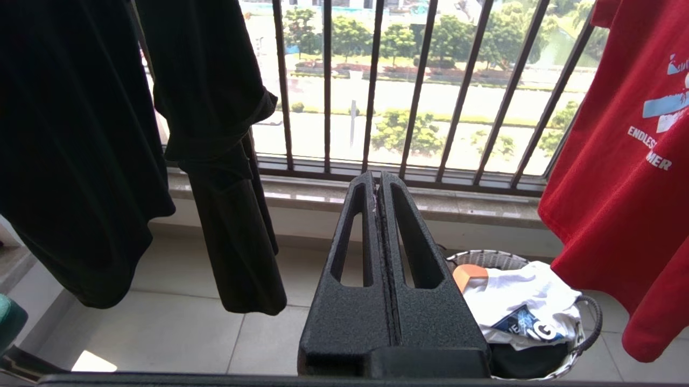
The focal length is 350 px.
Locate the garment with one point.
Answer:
[618,177]

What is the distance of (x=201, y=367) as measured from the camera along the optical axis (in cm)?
99.6
